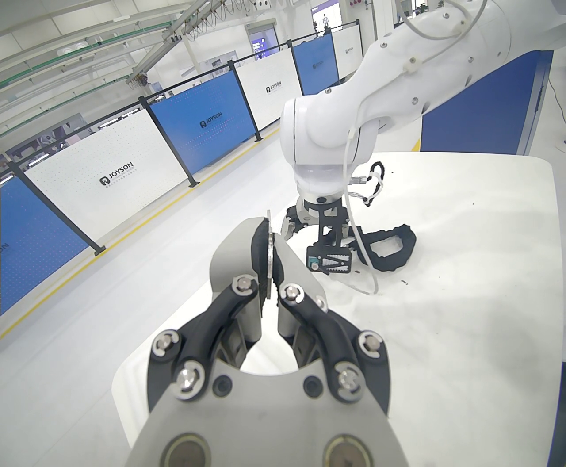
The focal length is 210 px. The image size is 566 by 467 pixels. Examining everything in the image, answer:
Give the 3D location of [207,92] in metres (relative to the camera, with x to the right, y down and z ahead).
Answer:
(-0.853, -1.962, 2.803)

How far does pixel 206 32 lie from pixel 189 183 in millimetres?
3818

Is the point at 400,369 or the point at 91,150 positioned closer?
the point at 400,369

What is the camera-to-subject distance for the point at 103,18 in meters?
3.569

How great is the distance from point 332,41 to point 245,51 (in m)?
2.003

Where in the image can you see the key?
[269,230]

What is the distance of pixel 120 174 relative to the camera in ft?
7.718

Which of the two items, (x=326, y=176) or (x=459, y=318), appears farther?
(x=459, y=318)

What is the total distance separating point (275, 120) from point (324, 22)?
2853 millimetres

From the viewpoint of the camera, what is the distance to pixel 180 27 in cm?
415.8

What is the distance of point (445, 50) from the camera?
6.08 inches

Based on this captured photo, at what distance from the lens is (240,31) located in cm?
457.8

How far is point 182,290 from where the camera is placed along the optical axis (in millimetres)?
1488

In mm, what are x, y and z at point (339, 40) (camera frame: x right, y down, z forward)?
(1454, -4108, 4178)

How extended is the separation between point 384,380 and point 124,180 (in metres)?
2.984

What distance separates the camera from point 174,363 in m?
0.068

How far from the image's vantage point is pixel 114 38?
376.5 centimetres

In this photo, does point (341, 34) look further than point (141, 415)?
Yes
